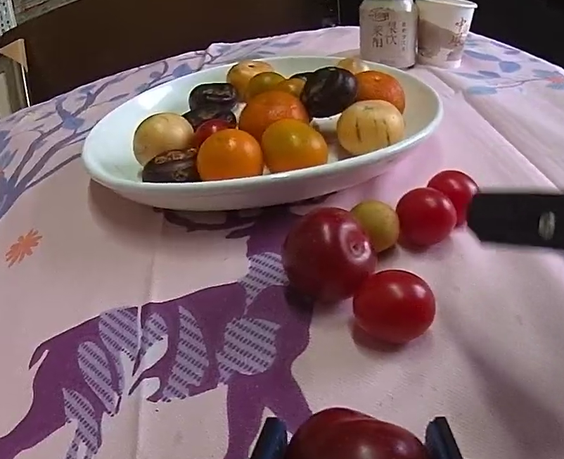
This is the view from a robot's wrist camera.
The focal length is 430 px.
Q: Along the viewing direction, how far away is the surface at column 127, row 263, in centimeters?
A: 23
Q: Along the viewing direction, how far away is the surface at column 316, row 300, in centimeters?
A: 19
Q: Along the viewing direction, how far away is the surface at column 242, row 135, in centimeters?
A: 23
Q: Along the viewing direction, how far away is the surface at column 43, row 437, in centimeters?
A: 15
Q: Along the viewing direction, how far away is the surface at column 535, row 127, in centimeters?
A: 31
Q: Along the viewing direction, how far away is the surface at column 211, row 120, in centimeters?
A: 30
